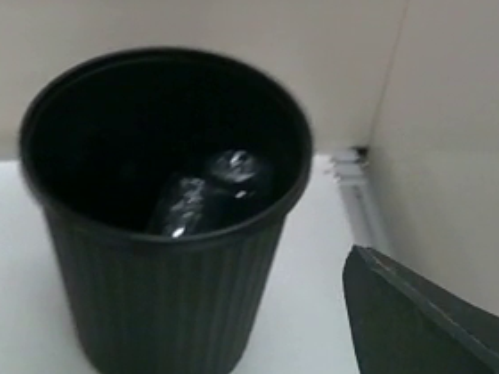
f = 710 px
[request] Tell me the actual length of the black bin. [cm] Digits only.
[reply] 31.3
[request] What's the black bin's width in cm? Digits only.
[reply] 20.7
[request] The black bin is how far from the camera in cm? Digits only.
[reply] 55.9
